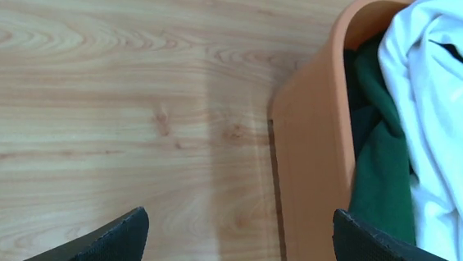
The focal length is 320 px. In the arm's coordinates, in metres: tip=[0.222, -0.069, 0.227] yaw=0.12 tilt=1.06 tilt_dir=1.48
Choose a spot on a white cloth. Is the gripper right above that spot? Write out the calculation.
White cloth: pixel (450, 124)
Going straight down, the gripper lands at: (169, 220)
Gap right in the picture ≈ 0.188 m
Gap up in the picture ≈ 0.074 m
Picture right, in the arm's axes = (cos(yaw), sin(yaw)) = (cos(0.12), sin(0.12)) = (0.993, 0.120)
Picture up, in the arm's axes = (-sin(yaw), cos(yaw)) = (-0.120, 0.993)
Move = gap right * picture right + gap up * picture up = 0.188 * (0.993, 0.120) + 0.074 * (-0.120, 0.993) = (0.178, 0.096) m
Target = tip + move = (0.222, -0.069) + (0.178, 0.096) = (0.400, 0.027) m
Length of the move = sqrt(0.178^2 + 0.096^2) = 0.202 m
Lined up (within 0.02 m)? 0.202 >= 0.02, so no
